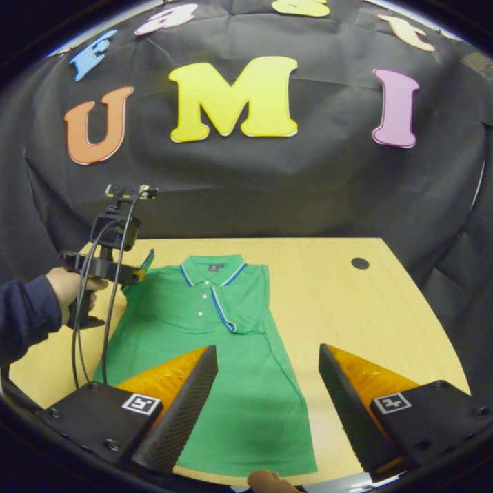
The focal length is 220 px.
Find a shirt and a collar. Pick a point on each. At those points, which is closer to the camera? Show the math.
Shirt: at (198, 300), depth ≈ 47.9 cm
Collar: at (192, 269), depth ≈ 56.7 cm
Compare the depths: 47.9 < 56.7
Closer: shirt
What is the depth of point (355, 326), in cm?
41.0
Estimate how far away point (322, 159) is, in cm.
55.0
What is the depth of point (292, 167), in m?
0.570
